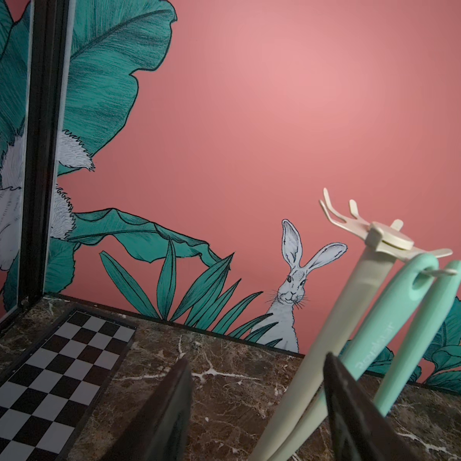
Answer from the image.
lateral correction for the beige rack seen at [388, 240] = right 78 mm
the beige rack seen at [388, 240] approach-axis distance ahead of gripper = 68 mm
